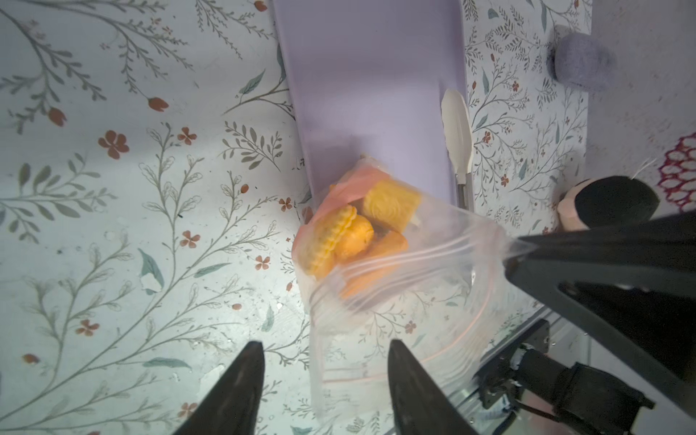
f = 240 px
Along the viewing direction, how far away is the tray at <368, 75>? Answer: 23.8 centimeters, roughly.
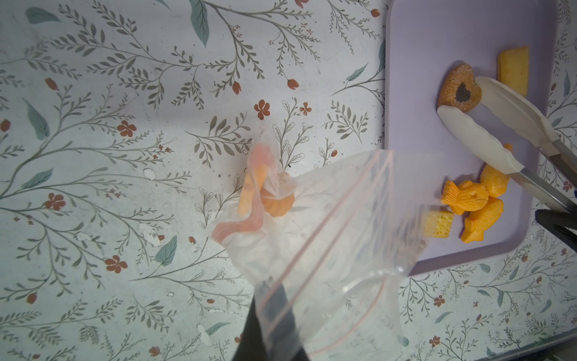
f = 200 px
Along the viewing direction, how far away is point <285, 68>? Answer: 19.8 centimeters, roughly.
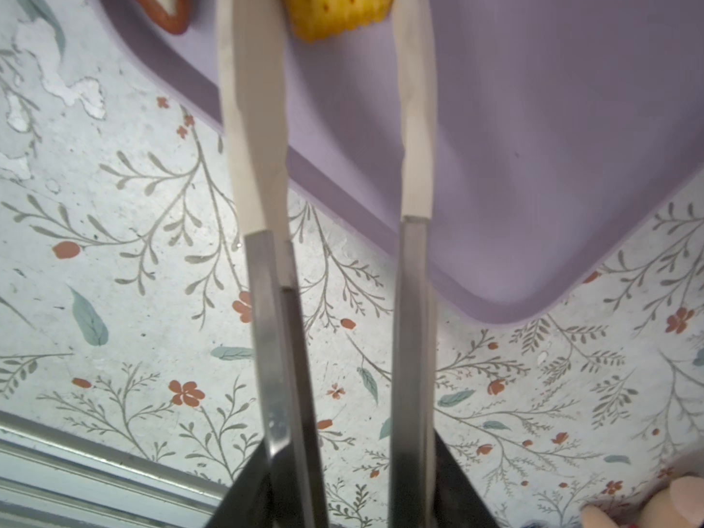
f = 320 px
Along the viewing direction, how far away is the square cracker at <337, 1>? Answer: 10.0 centimeters, roughly.
